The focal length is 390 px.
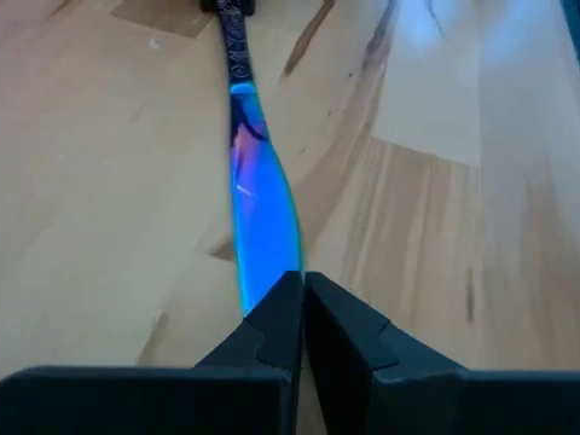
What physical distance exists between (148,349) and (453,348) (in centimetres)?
6.7

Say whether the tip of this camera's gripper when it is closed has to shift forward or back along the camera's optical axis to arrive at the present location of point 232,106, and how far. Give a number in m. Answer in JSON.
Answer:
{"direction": "forward", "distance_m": 0.025}

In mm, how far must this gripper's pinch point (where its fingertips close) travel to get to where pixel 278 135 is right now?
52

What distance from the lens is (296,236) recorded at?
0.099m

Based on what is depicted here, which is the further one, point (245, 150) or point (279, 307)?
point (245, 150)

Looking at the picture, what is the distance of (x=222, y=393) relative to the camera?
0.112 ft

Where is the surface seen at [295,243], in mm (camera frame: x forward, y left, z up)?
(98, -1, -7)

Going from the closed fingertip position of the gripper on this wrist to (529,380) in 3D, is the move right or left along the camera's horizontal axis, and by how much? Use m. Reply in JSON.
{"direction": "right", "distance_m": 0.021}

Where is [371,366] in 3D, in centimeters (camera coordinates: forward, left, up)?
(5.8, -1.2, -2.2)

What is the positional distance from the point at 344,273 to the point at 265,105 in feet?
0.237

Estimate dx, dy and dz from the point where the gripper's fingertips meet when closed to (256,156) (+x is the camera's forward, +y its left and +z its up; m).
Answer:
(0.014, 0.011, 0.040)

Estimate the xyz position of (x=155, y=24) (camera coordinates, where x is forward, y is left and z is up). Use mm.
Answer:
(154, 55, 78)

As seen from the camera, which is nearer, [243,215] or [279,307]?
[279,307]

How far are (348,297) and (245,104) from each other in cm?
8.1

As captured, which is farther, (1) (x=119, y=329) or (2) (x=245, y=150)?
(2) (x=245, y=150)

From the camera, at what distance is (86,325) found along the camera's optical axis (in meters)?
0.080

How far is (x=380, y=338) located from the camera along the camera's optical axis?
0.068 m

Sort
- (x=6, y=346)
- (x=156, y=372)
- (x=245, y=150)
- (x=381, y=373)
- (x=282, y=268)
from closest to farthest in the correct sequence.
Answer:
(x=156, y=372), (x=381, y=373), (x=6, y=346), (x=282, y=268), (x=245, y=150)

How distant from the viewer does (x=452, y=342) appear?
9.1cm

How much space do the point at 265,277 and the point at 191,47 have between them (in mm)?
104

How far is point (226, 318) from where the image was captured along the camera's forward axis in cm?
9.0

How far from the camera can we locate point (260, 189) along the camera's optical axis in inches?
4.57

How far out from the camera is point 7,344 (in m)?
0.077

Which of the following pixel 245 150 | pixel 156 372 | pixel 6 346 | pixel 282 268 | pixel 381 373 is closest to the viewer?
pixel 156 372

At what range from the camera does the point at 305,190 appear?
10.8 cm

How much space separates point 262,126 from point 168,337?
0.077 metres

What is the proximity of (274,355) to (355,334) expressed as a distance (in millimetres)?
16
